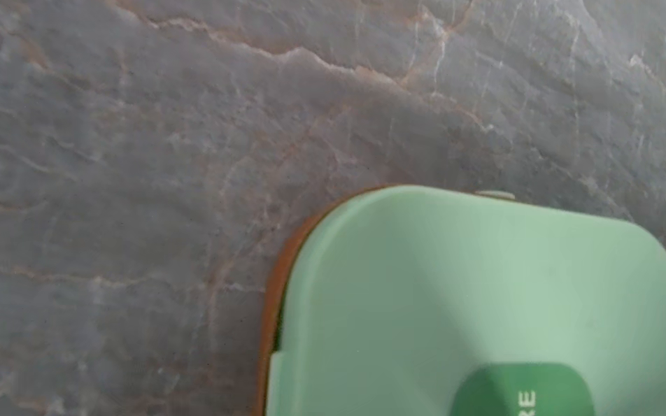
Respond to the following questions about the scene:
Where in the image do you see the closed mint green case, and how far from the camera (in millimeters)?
[424, 306], 90 millimeters

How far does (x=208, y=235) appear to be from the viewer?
10.5 centimetres

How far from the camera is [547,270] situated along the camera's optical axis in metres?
0.102

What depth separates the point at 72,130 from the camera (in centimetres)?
9.8

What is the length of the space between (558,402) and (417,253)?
0.047 metres

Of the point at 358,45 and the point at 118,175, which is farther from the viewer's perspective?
the point at 358,45

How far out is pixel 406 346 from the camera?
0.088 metres

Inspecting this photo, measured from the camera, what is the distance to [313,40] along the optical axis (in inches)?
4.72

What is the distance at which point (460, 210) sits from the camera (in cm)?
9.6

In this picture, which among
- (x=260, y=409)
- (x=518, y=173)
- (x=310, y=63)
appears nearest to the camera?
(x=260, y=409)

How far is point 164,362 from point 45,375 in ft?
0.066

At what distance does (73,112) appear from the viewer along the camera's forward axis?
0.323 ft

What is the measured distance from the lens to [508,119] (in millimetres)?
143

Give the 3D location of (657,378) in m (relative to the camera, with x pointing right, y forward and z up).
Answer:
(0.082, 0.110, -0.040)

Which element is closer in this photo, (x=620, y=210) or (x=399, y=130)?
(x=399, y=130)

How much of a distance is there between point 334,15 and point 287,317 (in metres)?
0.076

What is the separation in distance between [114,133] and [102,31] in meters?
0.020

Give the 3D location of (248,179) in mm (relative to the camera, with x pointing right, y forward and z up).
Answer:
(-19, 110, 6)
